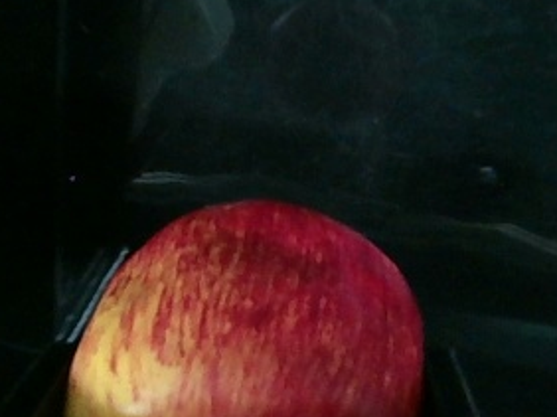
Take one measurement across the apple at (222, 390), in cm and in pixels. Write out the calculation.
True size: about 6.2 cm
Opposite edges: (68, 390), (421, 390)
Size in pixels = 421 - 68 = 353 px
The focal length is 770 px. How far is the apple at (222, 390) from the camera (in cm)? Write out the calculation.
Distance from the camera = focal length * true size / size in pixels = 770 * 6.2 / 353 = 13.5 cm
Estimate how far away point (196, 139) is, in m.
0.27
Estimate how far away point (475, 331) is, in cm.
28.3
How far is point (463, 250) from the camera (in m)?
0.27
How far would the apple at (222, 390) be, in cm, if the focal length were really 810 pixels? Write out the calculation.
Distance from the camera = focal length * true size / size in pixels = 810 * 6.2 / 353 = 14.2 cm
